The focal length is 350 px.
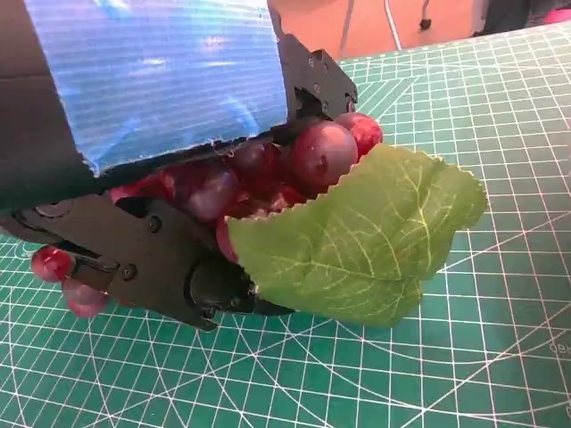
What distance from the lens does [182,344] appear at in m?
0.153

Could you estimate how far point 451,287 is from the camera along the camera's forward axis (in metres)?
0.135

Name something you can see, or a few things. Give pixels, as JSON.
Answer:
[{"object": "green leaf", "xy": [357, 236]}]

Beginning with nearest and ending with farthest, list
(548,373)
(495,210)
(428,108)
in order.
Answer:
(548,373) < (495,210) < (428,108)

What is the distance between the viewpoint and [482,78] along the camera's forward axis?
225mm

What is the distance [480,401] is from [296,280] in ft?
0.243

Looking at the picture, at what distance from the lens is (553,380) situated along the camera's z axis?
107 millimetres

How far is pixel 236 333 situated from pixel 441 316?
0.082m

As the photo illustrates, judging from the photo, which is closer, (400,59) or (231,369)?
(231,369)

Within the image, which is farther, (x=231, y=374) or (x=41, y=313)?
(x=41, y=313)

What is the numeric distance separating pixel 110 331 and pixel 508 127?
23.2 cm

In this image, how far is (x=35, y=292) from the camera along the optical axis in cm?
20.4

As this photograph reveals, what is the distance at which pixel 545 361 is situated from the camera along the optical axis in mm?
110

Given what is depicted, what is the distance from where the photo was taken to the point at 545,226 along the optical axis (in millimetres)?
142

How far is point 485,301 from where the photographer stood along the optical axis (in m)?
0.128

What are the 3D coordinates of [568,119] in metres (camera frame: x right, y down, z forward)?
(0.147, -0.050, 0.179)

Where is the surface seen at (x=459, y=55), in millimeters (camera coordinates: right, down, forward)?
(128, -117, 252)

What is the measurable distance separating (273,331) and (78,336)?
4.06 inches
